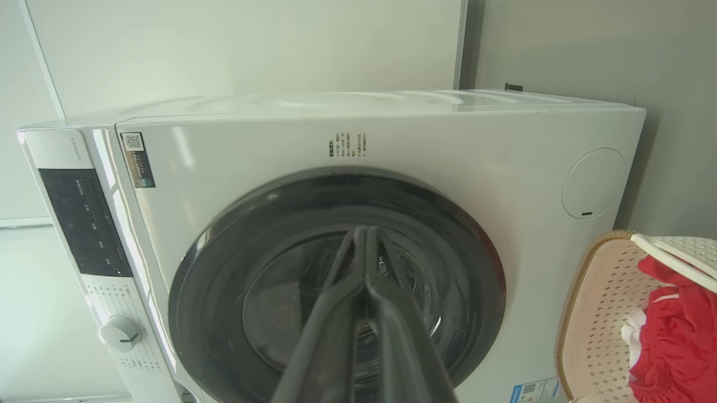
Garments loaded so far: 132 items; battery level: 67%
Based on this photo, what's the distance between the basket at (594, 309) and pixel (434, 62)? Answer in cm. 80.1cm.
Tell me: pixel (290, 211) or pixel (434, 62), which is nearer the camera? Pixel (290, 211).
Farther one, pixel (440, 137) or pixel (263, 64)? Pixel (263, 64).
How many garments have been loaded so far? 132 items
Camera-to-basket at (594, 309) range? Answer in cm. 43.2cm.
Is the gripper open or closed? It looks closed.
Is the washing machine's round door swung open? No, it's shut.
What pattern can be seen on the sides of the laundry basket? The basket has a pattern of small holes all over it.
